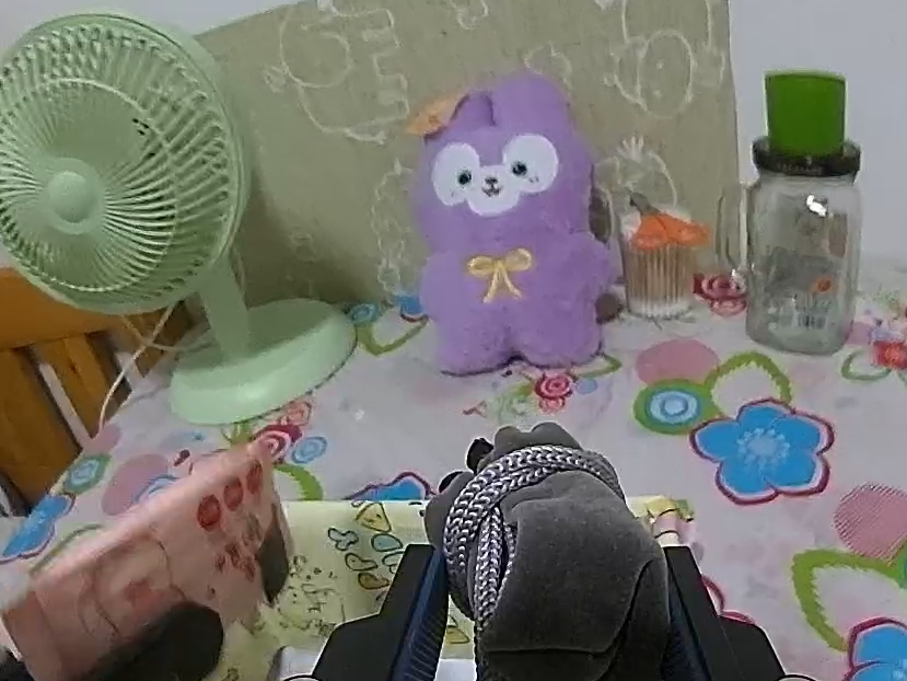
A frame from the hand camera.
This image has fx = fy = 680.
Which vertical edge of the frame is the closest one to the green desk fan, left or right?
Left.
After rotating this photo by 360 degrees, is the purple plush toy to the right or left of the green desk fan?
Right.
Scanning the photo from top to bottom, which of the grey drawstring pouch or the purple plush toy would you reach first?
The purple plush toy.
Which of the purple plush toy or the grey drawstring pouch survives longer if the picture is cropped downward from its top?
The grey drawstring pouch.
